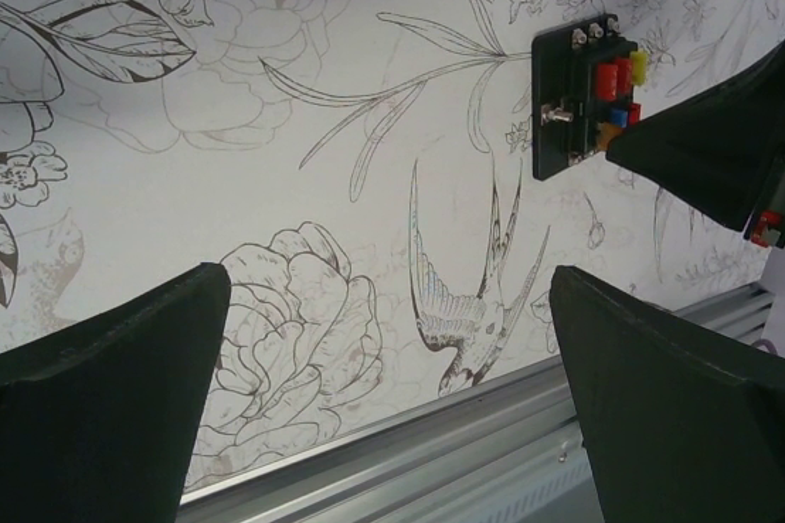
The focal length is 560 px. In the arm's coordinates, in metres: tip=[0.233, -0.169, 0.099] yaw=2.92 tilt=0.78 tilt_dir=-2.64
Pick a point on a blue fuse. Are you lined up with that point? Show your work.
Blue fuse: pixel (618, 115)
Going straight down, the gripper lands at: (235, 181)
Error right in the picture ≈ 0.219 m
Error up in the picture ≈ 0.001 m
Picture right, in the arm's axes = (cos(yaw), sin(yaw)) = (cos(2.92), sin(2.92)) = (-0.976, 0.220)
Picture up, in the arm's axes = (-sin(yaw), cos(yaw)) = (-0.220, -0.976)
Move = error right × picture right + error up × picture up = 0.219 × (-0.976, 0.220) + 0.001 × (-0.220, -0.976) = (-0.214, 0.047) m
Target = tip + move = (0.233, -0.169) + (-0.214, 0.047) = (0.019, -0.122) m
Length of the move = √((-0.214)² + 0.047²) = 0.219 m
Lined up (within 0.02 m)? 0.219 ≥ 0.02, so no
